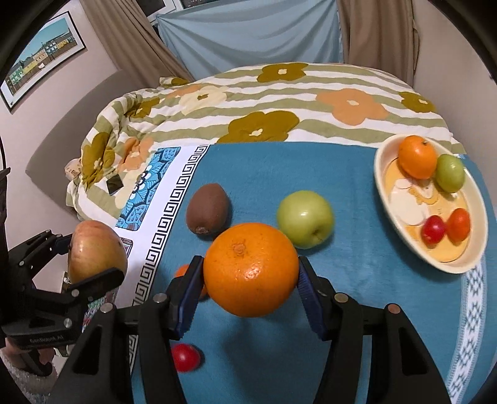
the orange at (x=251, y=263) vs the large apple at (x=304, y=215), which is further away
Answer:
large apple
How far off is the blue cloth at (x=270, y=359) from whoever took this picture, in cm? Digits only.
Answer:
13.8
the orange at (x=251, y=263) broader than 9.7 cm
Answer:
No.
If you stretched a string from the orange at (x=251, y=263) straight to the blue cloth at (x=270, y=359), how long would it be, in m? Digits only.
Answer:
0.122
